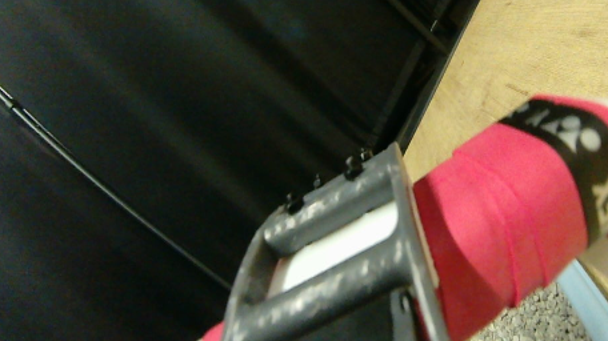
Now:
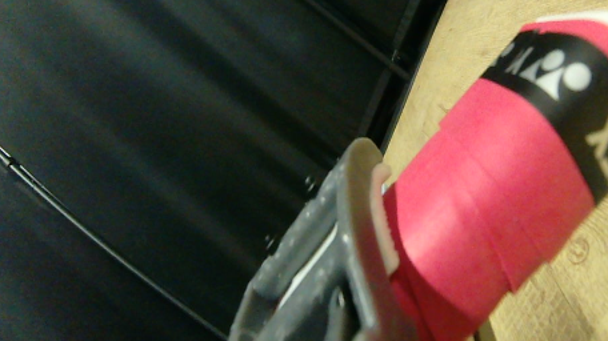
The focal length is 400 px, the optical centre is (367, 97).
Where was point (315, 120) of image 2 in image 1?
[346, 85]
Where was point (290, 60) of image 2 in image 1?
[324, 21]
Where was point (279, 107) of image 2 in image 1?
[310, 69]
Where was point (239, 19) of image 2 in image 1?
out of view
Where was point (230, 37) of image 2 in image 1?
out of view
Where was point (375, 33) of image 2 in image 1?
out of view
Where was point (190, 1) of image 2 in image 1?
out of view
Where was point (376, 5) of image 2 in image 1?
out of view
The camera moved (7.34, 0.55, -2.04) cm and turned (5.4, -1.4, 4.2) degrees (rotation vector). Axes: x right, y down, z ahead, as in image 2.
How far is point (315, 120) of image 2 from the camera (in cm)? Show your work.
Same point in image 1: (346, 85)
Lens distortion: small
Without the rotation = (346, 85) rotated by (-5.4, 1.4, -4.2) degrees = (356, 124)
Parallax in x = 356 - 315 = 41 px
Pixels from centre = 356 - 367 = -11 px
Depth = (focal length · move right - pixels from centre · move ahead) / parallax = (400 · 7.34 - (-11) · (-2.04)) / 41 = (2936 - 22.44) / 41 = 2913.56 / 41 = 71.1 cm
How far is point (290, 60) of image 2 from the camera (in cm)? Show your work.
Same point in image 1: (324, 21)
Lens distortion: small
Without the rotation = (324, 21) rotated by (-5.4, 1.4, -4.2) degrees = (330, 63)
Parallax in x = 330 - 290 = 40 px
Pixels from centre = 330 - 367 = -37 px
Depth = (focal length · move right - pixels from centre · move ahead) / parallax = (400 · 7.34 - (-37) · (-2.04)) / 40 = (2936 - 75.48) / 40 = 2860.52 / 40 = 71.5 cm
